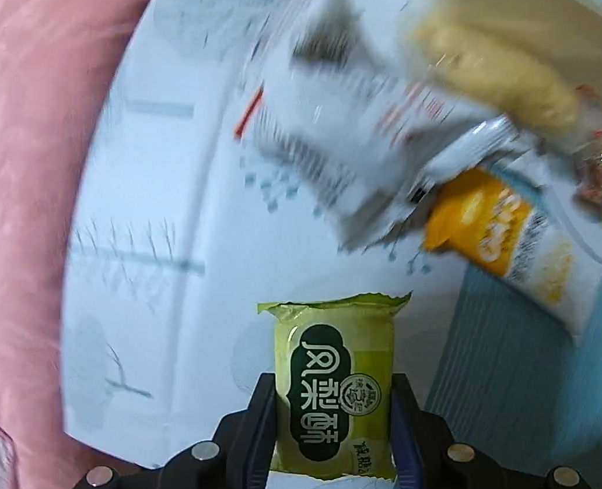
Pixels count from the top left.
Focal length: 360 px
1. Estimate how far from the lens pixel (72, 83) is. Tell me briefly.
Its depth is about 12.4 inches.
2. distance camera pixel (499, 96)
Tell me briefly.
About 5.5 inches.
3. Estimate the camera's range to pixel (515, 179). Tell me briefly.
6.8 inches, roughly.
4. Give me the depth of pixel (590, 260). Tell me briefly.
Close to 6.8 inches.
